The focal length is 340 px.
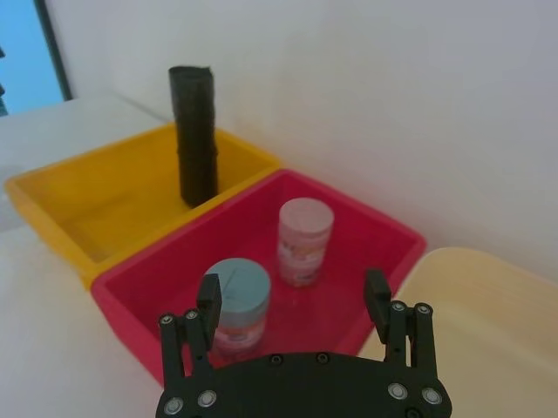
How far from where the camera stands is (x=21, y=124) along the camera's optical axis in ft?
1.819

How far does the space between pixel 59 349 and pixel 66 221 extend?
16.1 centimetres

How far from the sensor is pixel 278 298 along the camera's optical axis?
334 millimetres

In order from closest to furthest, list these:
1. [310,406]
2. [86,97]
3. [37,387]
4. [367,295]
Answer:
1. [310,406]
2. [367,295]
3. [37,387]
4. [86,97]

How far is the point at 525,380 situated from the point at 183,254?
1.029 ft

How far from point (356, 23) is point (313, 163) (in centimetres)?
16.6

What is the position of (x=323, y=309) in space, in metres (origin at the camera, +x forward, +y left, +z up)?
(0.328, -0.041, -0.096)

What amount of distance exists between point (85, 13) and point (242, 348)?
0.679 metres

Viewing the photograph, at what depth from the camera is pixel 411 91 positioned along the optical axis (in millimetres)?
327

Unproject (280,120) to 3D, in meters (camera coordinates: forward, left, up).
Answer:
(0.443, 0.000, 0.114)

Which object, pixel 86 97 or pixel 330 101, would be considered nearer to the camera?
pixel 330 101

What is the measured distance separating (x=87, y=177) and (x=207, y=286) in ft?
0.991

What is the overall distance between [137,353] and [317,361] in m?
0.159

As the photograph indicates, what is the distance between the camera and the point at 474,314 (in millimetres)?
322

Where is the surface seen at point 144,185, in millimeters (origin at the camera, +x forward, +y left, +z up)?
(447, 178, 31)

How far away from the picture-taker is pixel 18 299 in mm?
309

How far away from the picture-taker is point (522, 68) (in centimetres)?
26.0

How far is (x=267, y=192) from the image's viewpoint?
37.5cm

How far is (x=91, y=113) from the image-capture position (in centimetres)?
60.2

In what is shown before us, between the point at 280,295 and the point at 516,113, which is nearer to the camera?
the point at 516,113

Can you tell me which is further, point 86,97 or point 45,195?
point 86,97

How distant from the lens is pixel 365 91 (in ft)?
1.163

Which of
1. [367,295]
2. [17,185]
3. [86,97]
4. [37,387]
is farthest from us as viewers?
[86,97]
